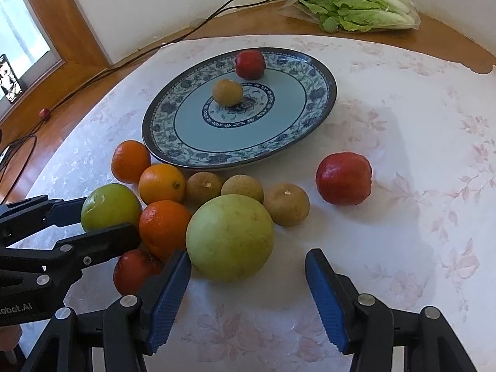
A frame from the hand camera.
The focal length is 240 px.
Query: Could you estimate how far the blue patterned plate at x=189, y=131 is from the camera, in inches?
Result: 7.8 inches
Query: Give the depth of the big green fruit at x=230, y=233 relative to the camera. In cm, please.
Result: 10.0 centimeters
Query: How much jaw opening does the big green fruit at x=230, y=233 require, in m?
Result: 0.041 meters
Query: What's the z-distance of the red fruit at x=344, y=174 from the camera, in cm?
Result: 11.9 centimeters
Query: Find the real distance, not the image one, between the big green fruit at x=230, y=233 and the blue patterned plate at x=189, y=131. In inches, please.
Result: 5.1 inches
